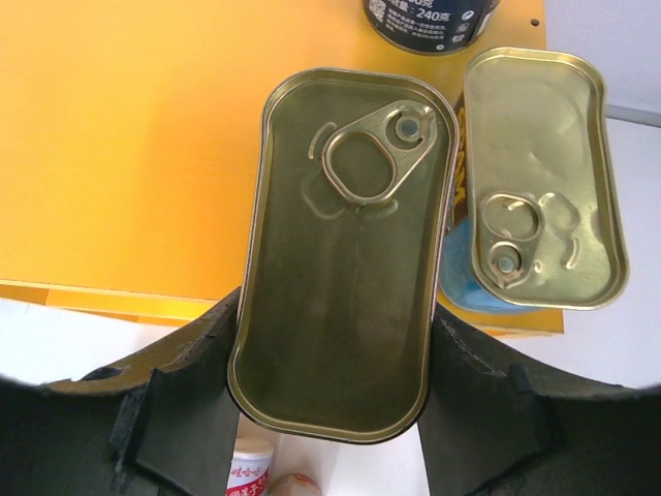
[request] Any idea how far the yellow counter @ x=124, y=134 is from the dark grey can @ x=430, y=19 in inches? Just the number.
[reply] 6.3
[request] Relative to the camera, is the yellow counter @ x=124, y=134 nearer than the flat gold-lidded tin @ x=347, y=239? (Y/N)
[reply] N
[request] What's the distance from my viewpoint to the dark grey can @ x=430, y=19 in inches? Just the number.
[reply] 7.6
